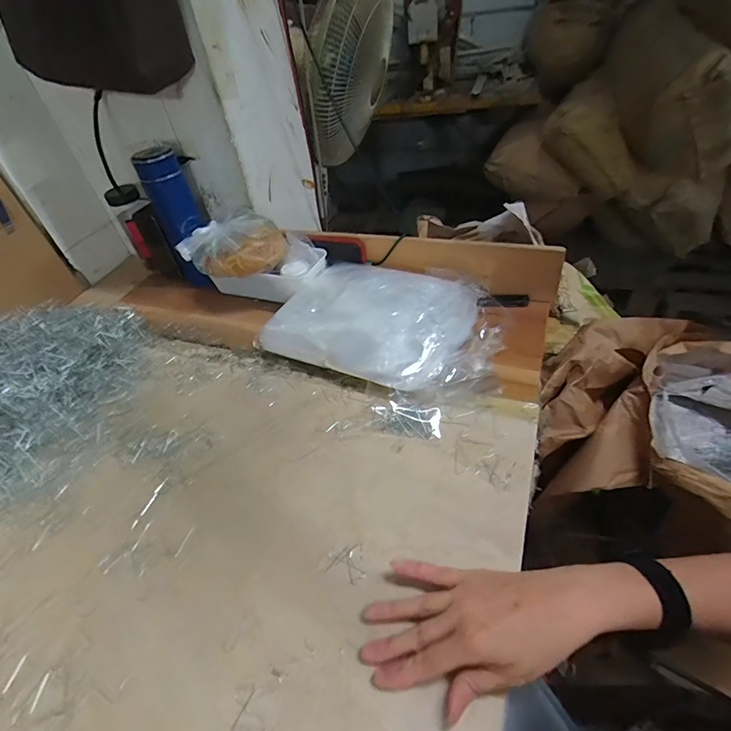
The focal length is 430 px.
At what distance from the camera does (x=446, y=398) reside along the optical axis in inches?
20.50

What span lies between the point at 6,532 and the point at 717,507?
0.779 meters

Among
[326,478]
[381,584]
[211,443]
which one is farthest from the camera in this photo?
[211,443]

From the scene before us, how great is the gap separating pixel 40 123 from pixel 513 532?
89.8 centimetres

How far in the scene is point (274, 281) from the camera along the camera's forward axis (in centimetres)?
66.2

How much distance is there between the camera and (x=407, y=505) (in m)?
0.435

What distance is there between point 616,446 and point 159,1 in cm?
77.3

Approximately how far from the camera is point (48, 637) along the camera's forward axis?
0.380 metres

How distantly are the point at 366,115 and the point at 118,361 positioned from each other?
32.24 inches

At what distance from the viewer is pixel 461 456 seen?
464 mm

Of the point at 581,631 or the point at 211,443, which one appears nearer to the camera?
the point at 581,631

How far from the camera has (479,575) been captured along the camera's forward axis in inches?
13.88

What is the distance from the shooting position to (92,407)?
1.849 feet

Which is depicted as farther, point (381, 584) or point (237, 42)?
point (237, 42)

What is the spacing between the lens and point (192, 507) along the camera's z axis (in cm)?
45.1

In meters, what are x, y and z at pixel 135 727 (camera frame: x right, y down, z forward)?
(-0.177, 0.278, 0.328)

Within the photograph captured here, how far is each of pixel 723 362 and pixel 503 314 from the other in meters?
0.317

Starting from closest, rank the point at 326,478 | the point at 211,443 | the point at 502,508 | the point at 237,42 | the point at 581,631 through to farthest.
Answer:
the point at 581,631
the point at 502,508
the point at 326,478
the point at 211,443
the point at 237,42

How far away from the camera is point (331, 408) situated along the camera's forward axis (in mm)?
538

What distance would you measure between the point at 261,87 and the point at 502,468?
2.156ft

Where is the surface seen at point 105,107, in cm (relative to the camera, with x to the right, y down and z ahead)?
(-39.5, -39.2, 64.8)

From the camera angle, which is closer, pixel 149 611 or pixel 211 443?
pixel 149 611

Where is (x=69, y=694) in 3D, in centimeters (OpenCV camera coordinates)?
(-24.1, 26.8, 34.8)
